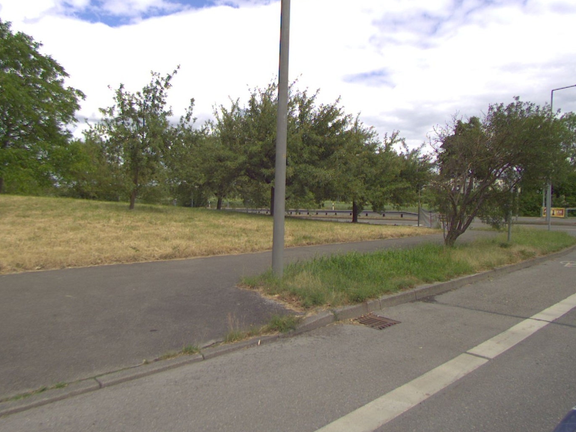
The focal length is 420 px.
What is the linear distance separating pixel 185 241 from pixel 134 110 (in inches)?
298

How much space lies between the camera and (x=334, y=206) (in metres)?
59.9

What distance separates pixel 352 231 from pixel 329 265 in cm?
811

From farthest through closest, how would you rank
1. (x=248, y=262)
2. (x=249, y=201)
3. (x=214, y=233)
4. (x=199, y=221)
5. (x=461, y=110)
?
(x=249, y=201) > (x=199, y=221) > (x=214, y=233) > (x=461, y=110) > (x=248, y=262)

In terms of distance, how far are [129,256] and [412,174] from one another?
19707mm

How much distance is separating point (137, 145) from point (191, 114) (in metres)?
3.17

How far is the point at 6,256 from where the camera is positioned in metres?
7.08

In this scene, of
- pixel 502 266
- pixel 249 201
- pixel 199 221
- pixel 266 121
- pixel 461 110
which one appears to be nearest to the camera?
pixel 502 266

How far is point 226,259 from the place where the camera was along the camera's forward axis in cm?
890

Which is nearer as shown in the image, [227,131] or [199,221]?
[199,221]

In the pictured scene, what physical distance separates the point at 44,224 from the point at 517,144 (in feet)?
39.0

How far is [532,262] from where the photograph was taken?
35.8ft

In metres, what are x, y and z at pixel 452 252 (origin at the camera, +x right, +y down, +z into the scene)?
(3.57, 0.75, 9.55)

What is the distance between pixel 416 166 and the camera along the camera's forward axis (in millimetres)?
27206

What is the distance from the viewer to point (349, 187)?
68.2 ft

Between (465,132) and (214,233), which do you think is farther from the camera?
(214,233)

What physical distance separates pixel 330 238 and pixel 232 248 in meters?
3.98

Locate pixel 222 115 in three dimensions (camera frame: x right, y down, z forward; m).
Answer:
(-3.08, -4.56, 19.34)

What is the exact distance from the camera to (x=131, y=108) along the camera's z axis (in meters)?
15.5

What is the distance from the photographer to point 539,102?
1036 cm

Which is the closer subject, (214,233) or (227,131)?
(214,233)

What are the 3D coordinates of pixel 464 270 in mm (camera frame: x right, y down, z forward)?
(3379, 1015, 8449)

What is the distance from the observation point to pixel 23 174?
62.5ft
